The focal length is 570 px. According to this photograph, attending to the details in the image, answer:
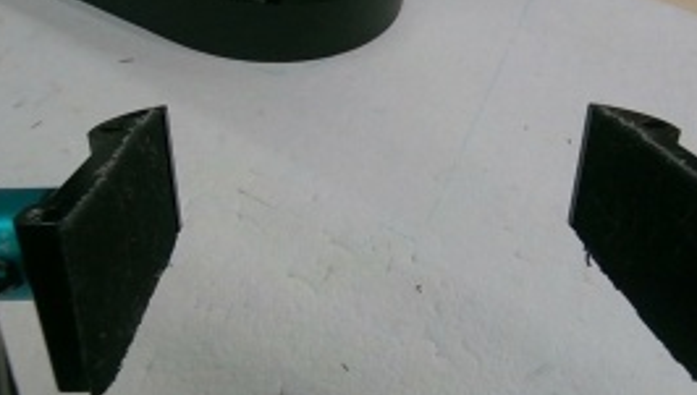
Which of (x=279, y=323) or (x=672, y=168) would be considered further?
(x=279, y=323)

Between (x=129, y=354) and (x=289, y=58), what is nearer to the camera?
(x=129, y=354)

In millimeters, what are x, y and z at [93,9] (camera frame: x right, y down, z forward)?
(-122, -90, 263)

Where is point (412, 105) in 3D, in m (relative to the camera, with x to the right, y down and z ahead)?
(0.028, -0.040, 0.249)

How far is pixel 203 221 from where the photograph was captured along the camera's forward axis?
0.194 meters

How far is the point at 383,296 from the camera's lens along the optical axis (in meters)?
0.185

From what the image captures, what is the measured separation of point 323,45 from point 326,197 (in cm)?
8.4

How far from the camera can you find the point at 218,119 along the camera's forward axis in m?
0.227

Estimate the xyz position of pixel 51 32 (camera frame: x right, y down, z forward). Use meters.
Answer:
(-0.134, -0.074, 0.247)

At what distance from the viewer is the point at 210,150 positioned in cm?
21.5

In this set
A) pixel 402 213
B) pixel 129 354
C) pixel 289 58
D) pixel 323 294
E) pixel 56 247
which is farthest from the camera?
pixel 289 58

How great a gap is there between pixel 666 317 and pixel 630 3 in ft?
1.012

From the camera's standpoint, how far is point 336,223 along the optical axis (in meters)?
0.202

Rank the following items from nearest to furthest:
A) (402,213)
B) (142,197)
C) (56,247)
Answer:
(56,247) → (142,197) → (402,213)

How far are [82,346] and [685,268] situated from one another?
3.33 inches

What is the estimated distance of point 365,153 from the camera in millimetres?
226

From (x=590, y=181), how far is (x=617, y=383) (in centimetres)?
9.8

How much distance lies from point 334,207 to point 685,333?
0.437 feet

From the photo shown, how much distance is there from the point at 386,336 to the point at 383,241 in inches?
1.39

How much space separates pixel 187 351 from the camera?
0.537 feet

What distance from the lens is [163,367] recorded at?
0.524ft

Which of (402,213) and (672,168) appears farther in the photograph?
(402,213)

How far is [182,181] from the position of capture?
0.204 metres
